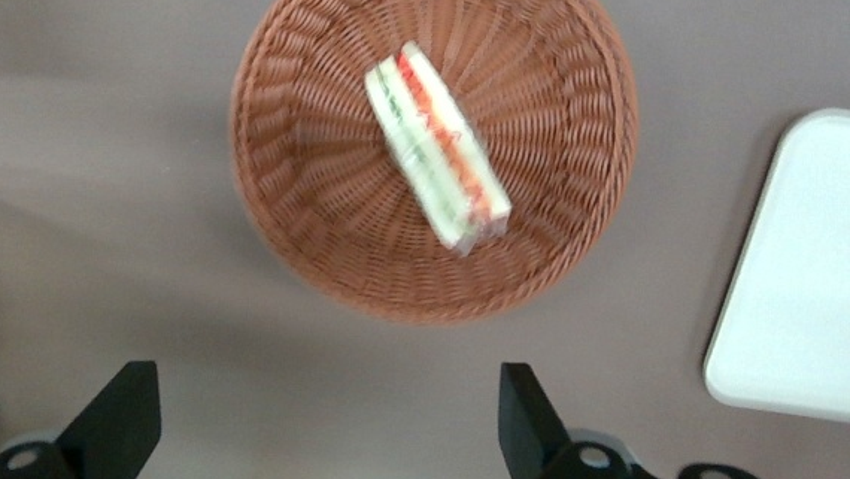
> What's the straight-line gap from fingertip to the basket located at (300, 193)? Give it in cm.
About 31.3 cm from the basket located at (300, 193).
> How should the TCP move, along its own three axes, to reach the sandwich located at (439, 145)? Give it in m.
Shift 0.054 m to the right, 0.042 m up and 0.226 m forward.
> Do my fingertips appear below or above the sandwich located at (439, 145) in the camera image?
The fingertips appear below the sandwich located at (439, 145) in the camera image.
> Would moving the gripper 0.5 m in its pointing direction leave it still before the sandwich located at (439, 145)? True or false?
False.
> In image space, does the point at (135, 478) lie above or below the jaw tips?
In the 2D image, the point at (135, 478) is below the jaw tips.
